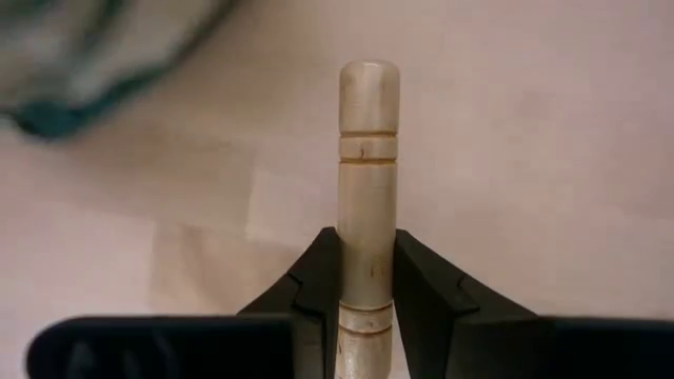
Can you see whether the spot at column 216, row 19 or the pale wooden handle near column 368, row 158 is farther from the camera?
The spot at column 216, row 19 lies farther out.
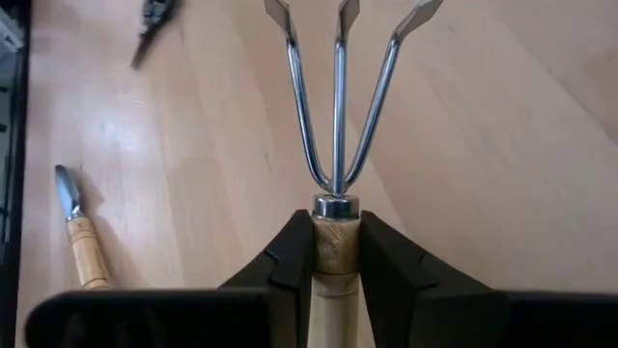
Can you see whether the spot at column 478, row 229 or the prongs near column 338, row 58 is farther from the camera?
The spot at column 478, row 229 lies farther out.
